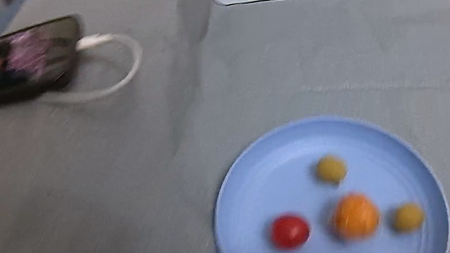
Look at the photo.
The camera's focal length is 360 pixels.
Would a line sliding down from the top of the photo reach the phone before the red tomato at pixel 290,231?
yes
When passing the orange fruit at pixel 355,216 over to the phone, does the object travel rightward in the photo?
no
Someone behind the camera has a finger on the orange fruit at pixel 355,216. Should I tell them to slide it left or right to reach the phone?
left
